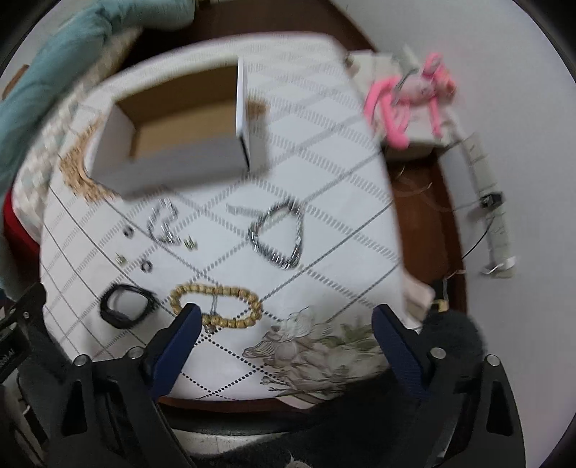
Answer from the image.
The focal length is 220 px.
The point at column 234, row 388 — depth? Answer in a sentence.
The depth of the point at column 234, row 388 is 20.0 cm.

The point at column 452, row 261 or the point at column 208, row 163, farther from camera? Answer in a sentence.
Out of the point at column 452, row 261 and the point at column 208, row 163, the one further from the camera is the point at column 452, row 261.

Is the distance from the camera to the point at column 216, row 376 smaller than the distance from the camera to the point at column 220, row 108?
Yes

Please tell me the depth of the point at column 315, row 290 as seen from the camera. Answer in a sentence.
The depth of the point at column 315, row 290 is 21.9 cm.

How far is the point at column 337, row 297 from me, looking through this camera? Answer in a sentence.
The distance between the lens and the point at column 337, row 297 is 21.9 cm.

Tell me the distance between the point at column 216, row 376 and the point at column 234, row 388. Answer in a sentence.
The real-world distance between the point at column 216, row 376 and the point at column 234, row 388 is approximately 2.4 cm.

